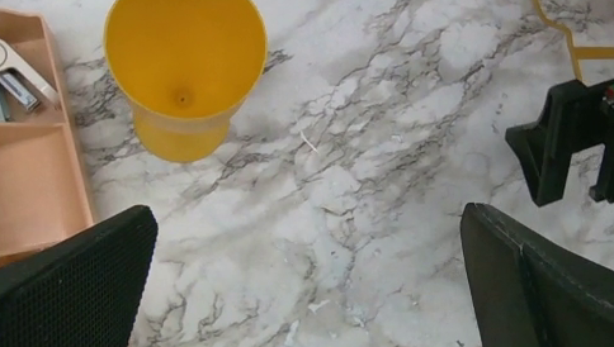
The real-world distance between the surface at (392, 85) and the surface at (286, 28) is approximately 4.2 inches.
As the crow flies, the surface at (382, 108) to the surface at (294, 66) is 3.4 inches.
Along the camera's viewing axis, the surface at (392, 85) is 19.3 inches out.
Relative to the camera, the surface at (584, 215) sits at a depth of 20.1 inches.
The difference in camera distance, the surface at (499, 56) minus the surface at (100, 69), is 3.2 inches.
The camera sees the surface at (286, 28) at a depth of 18.7 inches.
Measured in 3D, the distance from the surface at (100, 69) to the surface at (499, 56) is 14.1 inches.
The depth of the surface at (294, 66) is 18.6 inches.
